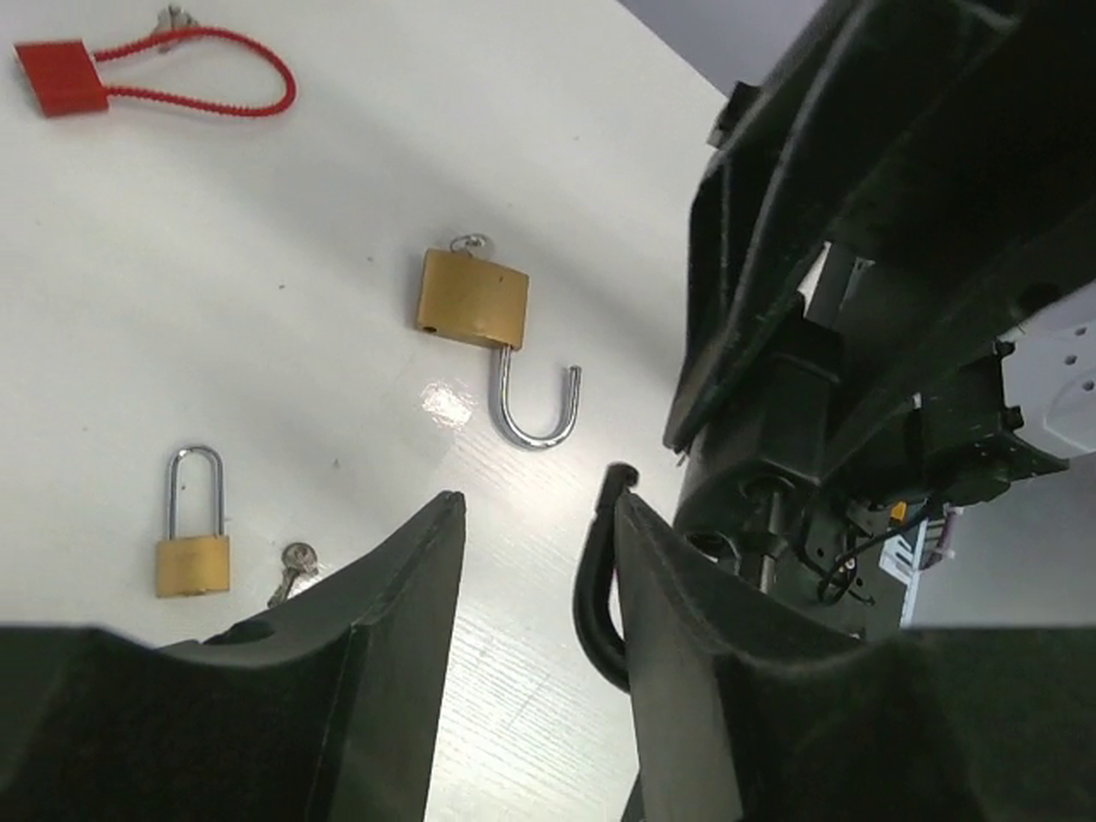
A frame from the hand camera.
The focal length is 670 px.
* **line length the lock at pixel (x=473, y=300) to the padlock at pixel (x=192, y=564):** 208 millimetres.
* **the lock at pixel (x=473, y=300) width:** 65 millimetres.
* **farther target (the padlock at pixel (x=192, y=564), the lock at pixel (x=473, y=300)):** The lock.
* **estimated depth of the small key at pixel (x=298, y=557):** 332 millimetres.
